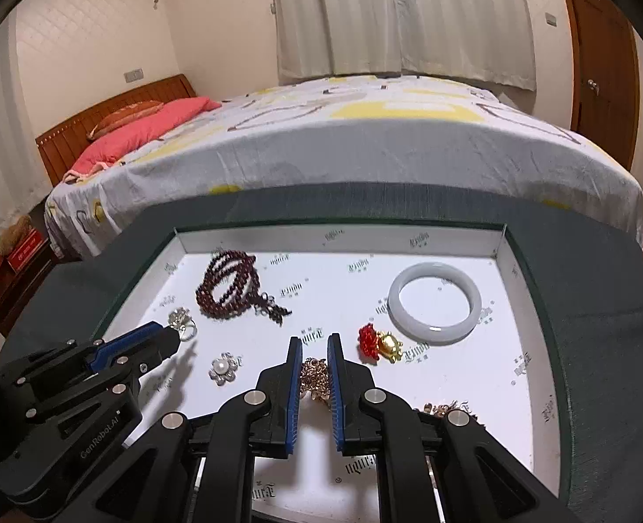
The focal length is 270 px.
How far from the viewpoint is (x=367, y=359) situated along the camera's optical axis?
159 mm

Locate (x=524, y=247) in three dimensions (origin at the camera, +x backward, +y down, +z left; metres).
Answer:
(-0.220, -0.018, -0.210)

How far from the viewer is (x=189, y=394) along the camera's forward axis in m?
0.153

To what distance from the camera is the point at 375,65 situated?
1.281 m

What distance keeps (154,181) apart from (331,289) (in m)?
0.544

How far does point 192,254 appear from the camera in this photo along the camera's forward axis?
0.279 m

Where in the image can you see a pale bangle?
(435, 302)

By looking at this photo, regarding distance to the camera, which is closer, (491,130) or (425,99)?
(491,130)

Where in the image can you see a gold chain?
(315, 379)

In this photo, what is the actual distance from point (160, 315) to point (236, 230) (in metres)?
0.109

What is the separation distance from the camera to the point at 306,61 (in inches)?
54.34

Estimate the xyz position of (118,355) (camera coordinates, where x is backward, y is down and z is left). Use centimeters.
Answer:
(-10.7, 4.8, 10.8)

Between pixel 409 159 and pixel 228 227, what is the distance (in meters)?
0.264

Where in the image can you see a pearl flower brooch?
[222,369]

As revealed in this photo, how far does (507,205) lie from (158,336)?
15.57 inches

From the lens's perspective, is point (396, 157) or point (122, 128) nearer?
point (396, 157)

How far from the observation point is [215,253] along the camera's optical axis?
27.1 centimetres

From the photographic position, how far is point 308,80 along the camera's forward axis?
147.7cm

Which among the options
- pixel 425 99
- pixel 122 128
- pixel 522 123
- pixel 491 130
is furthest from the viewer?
pixel 122 128

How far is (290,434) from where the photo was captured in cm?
6.2
